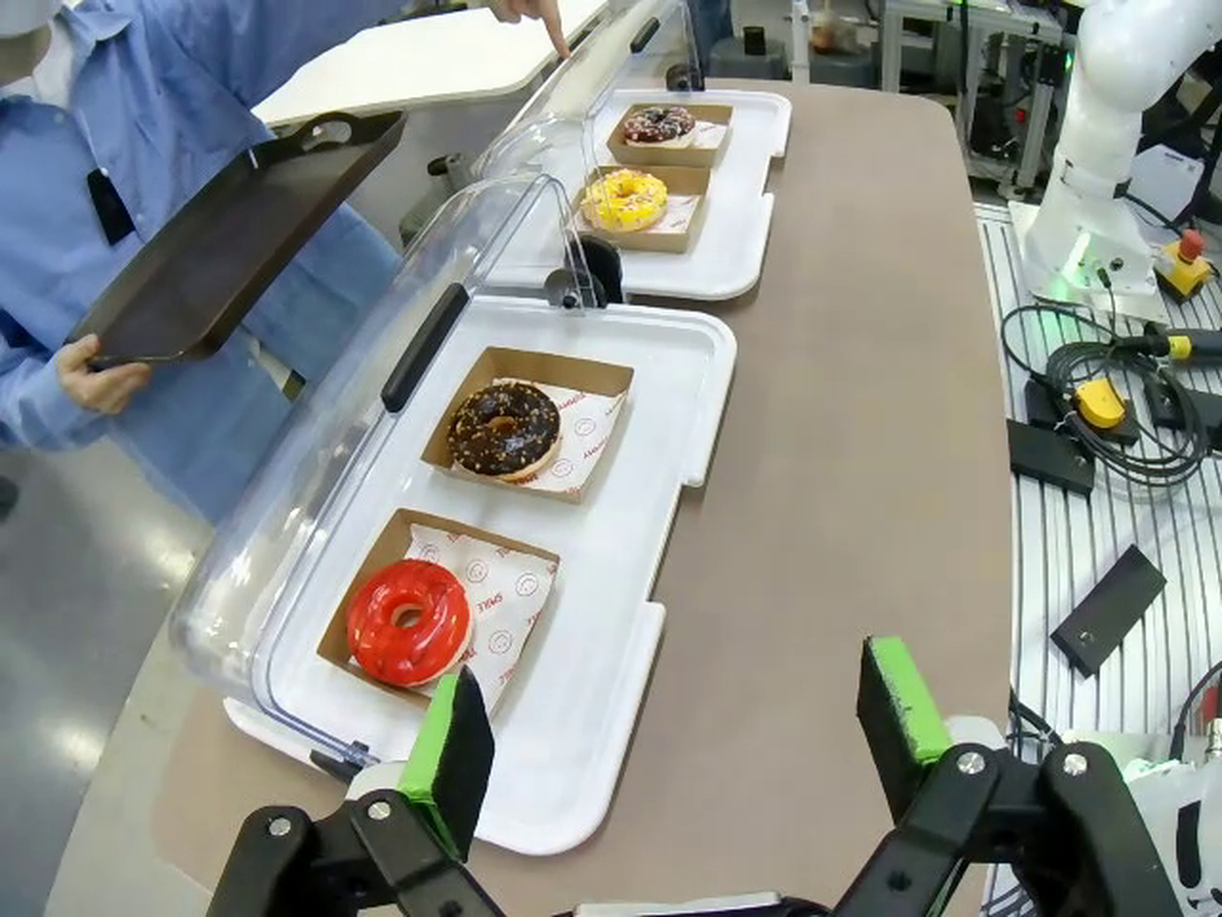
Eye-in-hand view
**If the red-glazed donut near <405, 658> must leave the photo by the nearest side, which way does it travel, left or right?
A) left
B) right**
A

**If you read the image row by row starting at the bottom edge, which of the nutty chocolate donut near <503, 438> or the red-glazed donut near <405, 658> comes up first?
A) the red-glazed donut
B) the nutty chocolate donut**
A

**If the red-glazed donut near <405, 658> were pushed to the right in the image, would it end up nearer the photo's centre?
A) yes
B) no**
A

**Which of the red-glazed donut near <405, 658> or the nutty chocolate donut near <503, 438> leaves more empty space between itself and the top of the image?
A) the nutty chocolate donut
B) the red-glazed donut**
B

